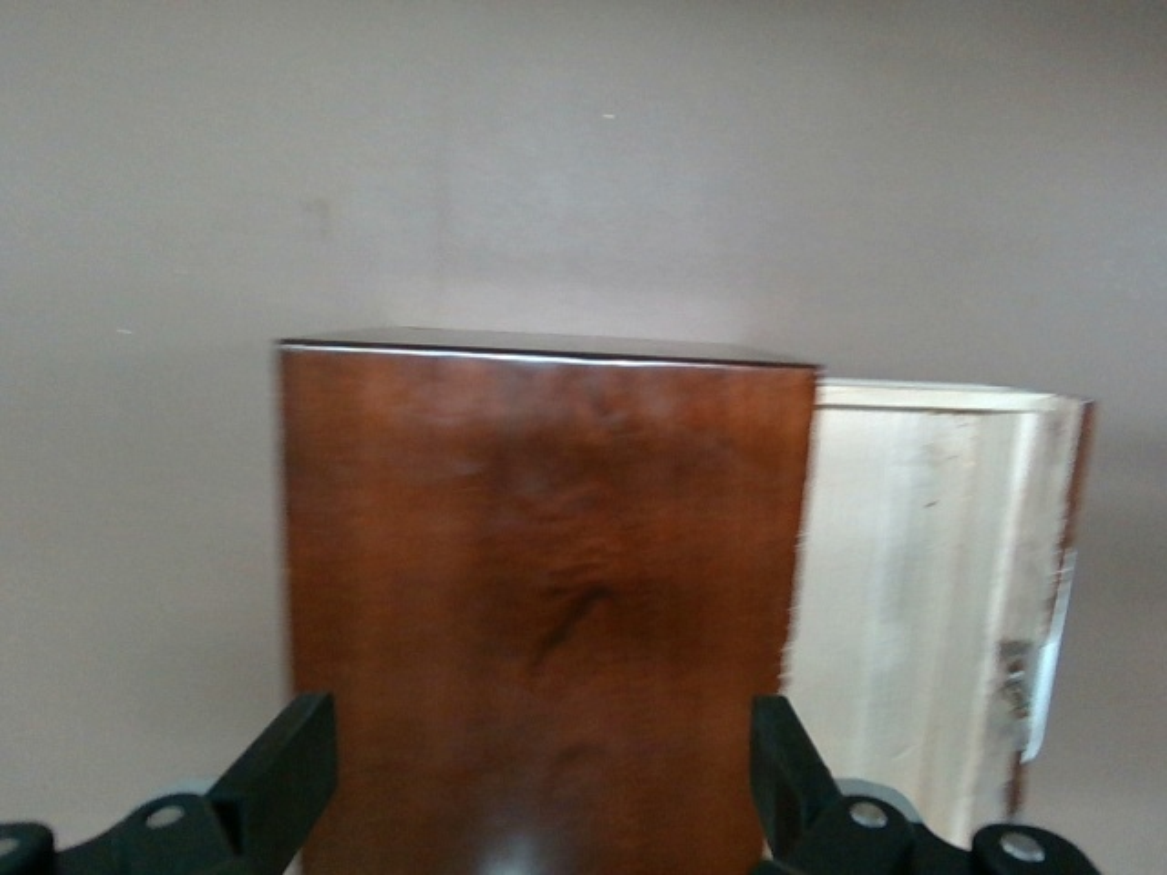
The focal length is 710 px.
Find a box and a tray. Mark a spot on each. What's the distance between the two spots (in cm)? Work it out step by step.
Box: at (549, 584), depth ≈ 35.2 cm
Tray: at (930, 584), depth ≈ 45.6 cm
Gap in the image plane ≈ 24.2 cm
Depth gap = 45.6 − 35.2 = 10.4 cm
Straight-line distance = √(gap in the image plane² + depth gap²) = √(24.2² + 10.4²) = 26.3 cm
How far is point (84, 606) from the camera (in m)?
0.57
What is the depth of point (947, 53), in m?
0.50
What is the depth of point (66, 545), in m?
0.56
